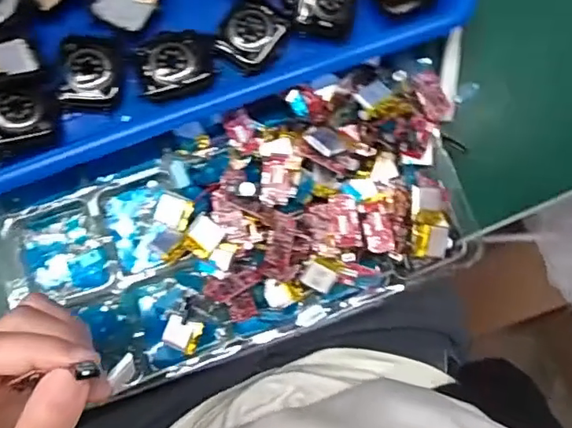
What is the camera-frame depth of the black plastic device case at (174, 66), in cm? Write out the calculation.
Edge pixels: (135, 65), (214, 65)
True size parallel to the image plane ≈ 4.4 cm
Apparent size = 214 - 135 = 79 px
Focal length ≈ 560 px
Depth = focal length × true size / apparent size = 560 × 4.4 / 79 = 31.2 cm
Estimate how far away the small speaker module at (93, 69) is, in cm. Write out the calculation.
Edge pixels: (89, 37), (89, 110)
True size parallel to the image plane ≈ 4.1 cm
Apparent size = 110 - 37 = 73 px
Depth = focal length × true size / apparent size = 560 × 4.1 / 73 = 31.5 cm
